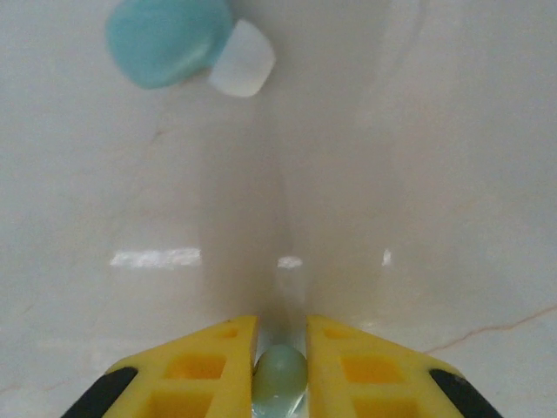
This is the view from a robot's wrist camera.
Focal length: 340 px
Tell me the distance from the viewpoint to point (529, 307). ~8.9 cm.
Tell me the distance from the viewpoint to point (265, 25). ~6.3 cm.
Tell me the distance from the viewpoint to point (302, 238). ~8.3 cm.
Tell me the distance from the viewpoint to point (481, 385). ~10.3 cm.
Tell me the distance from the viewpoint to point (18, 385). ~11.6 cm.
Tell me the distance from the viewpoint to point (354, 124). ~7.0 cm.
